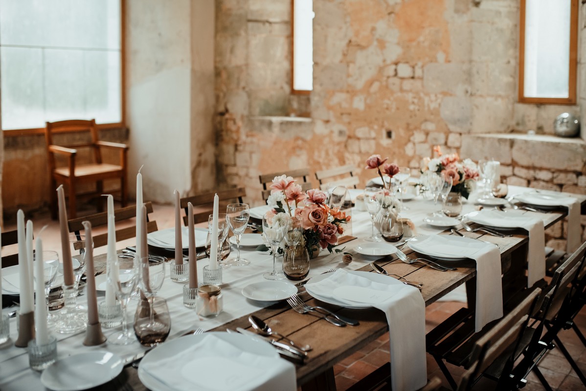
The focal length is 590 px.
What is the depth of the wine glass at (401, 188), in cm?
371.1
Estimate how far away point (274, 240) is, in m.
2.203
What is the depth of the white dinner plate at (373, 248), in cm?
251.6
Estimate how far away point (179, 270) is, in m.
2.146
